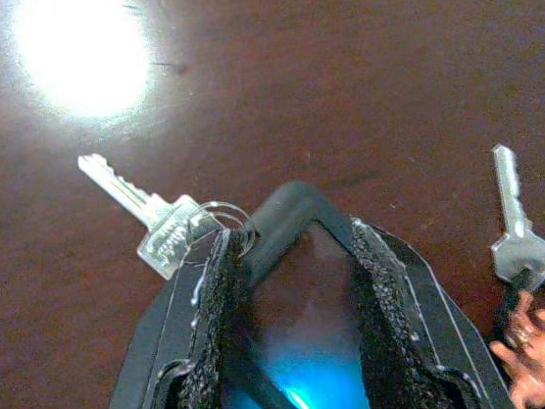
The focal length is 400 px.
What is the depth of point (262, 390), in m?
0.108
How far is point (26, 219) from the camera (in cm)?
11.0
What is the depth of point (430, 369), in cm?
6.4
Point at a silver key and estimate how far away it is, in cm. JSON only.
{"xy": [520, 250], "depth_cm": 13.0}
